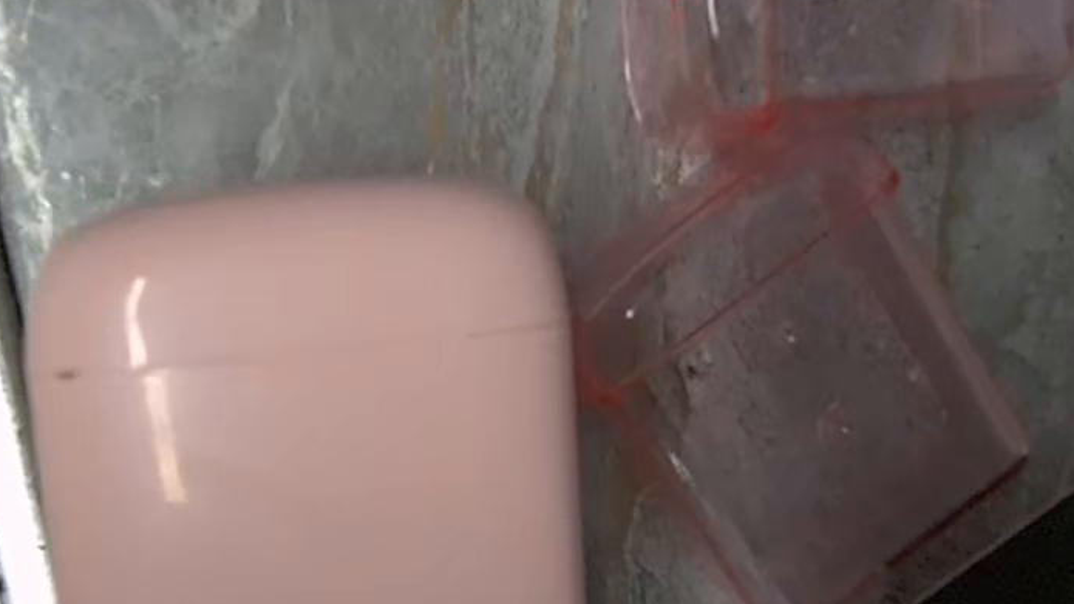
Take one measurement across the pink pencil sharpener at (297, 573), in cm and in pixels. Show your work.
Real size ~ 5.5 cm
Edges: (59, 590), (582, 554)
Apparent size = sqrt((582 - 59)**2 + (590 - 554)**2) = 524 px
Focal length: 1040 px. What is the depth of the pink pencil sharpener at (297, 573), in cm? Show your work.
Distance = focal length * real size / apparent size = 1040 * 5.5 / 524 = 10.9 cm
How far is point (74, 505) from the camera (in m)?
0.104
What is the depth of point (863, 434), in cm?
15.5
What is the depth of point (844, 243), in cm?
15.2
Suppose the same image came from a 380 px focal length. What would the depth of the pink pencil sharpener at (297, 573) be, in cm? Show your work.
Distance = focal length * real size / apparent size = 380 * 5.5 / 524 = 4.0 cm
